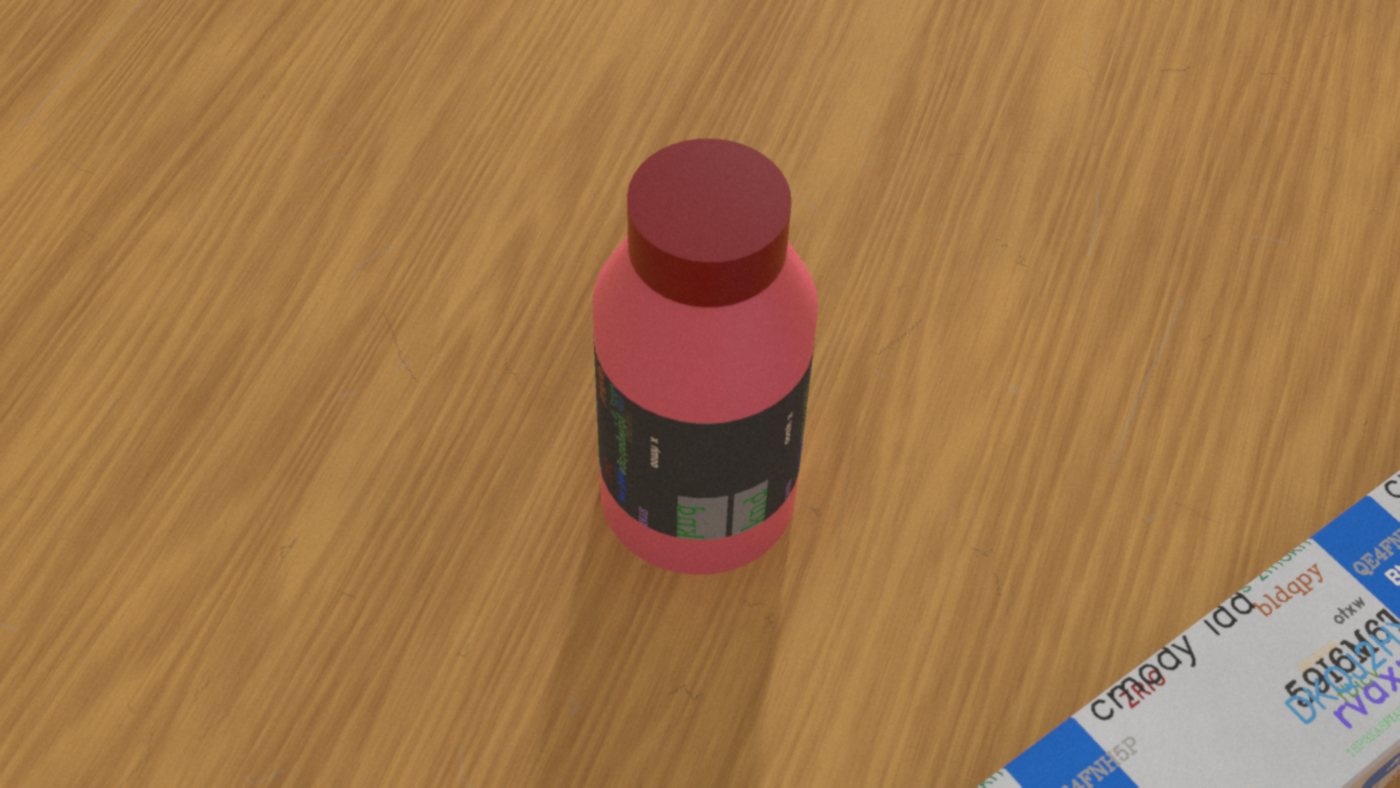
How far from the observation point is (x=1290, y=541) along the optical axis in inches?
15.95

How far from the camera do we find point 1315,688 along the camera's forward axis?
13.26 inches

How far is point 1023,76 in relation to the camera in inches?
19.23

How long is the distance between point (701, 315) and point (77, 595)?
15.7 cm

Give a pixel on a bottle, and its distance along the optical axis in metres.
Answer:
(703,360), 0.338 metres

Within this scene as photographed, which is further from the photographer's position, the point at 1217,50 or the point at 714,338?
the point at 1217,50

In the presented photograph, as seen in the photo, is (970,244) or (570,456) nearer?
(570,456)

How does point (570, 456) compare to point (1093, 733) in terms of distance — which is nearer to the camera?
point (1093, 733)

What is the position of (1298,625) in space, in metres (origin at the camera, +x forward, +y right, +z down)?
(0.344, 0.114, 0.044)

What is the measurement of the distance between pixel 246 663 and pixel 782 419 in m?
0.125

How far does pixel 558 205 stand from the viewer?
458 millimetres

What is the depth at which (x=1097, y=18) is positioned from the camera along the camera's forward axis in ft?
1.648

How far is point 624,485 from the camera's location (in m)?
0.380

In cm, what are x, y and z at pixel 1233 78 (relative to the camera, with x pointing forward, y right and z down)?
(49.0, 14.4, -8.5)

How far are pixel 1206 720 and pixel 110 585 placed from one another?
0.229 metres

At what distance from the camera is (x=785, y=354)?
344mm

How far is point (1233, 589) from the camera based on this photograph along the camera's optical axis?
39.8cm

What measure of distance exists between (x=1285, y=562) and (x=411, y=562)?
0.599ft
